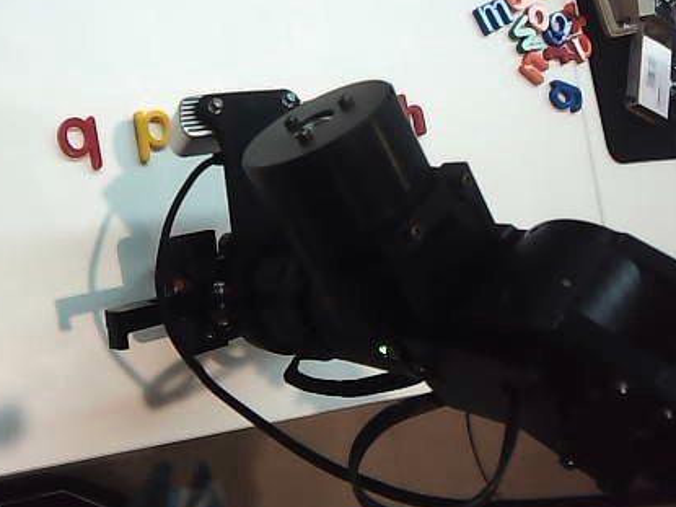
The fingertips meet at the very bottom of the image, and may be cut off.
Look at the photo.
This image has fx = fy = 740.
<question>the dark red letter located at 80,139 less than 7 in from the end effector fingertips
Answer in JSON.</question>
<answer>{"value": false}</answer>
